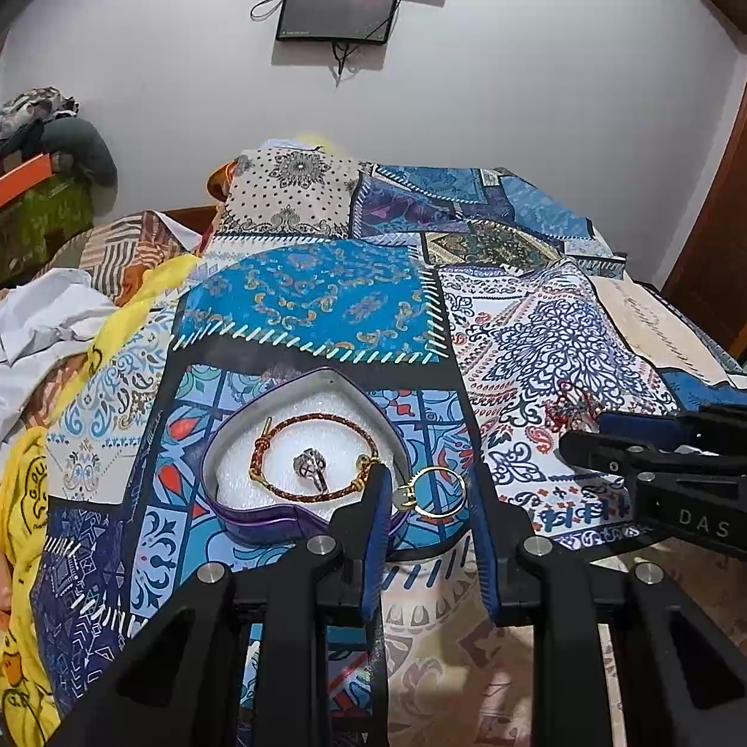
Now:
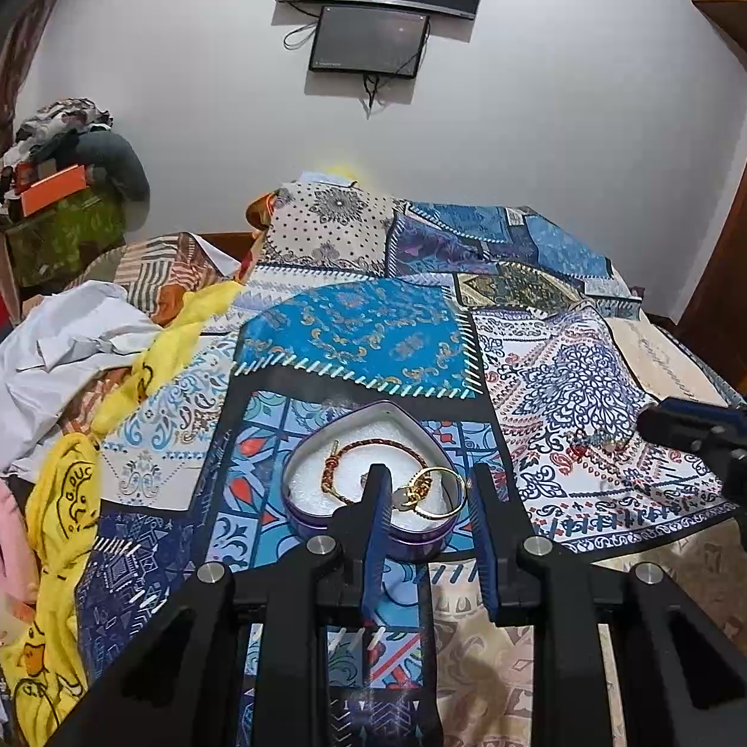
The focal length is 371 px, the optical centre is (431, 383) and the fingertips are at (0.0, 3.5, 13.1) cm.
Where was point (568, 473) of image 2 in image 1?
[548, 451]
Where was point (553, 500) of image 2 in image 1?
[529, 485]
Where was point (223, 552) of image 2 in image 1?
[152, 552]
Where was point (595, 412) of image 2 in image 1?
[578, 377]
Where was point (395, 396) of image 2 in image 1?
[344, 364]
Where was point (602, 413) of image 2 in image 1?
[587, 378]
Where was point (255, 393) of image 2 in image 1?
[188, 368]
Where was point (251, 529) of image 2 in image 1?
[180, 524]
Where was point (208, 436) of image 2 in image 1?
[144, 419]
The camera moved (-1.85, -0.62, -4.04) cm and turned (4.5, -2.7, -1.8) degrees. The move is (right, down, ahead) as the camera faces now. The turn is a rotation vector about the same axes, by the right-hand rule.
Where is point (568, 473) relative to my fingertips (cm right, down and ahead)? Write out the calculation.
Match in image 1: (548, 451)
Lens distortion: too large to triangulate
Depth ≈ 22.3 cm
Right of the camera ≈ 8.9 cm
Down from the camera ≈ 5.8 cm
From the fingertips = (right, down, depth) - fingertips = (8.9, 5.8, 22.3) - (0.0, 3.5, 13.1) = (8.9, 2.3, 9.2) cm
Between the fingers? no
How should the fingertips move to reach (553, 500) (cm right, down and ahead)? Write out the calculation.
Match in image 1: (529, 485)
Lens distortion: too large to triangulate
Depth ≈ 20.0 cm
Right of the camera ≈ 7.1 cm
Down from the camera ≈ 6.8 cm
From the fingertips = (right, down, depth) - fingertips = (7.1, 6.8, 20.0) - (0.0, 3.5, 13.1) = (7.1, 3.3, 6.9) cm
Between the fingers? no
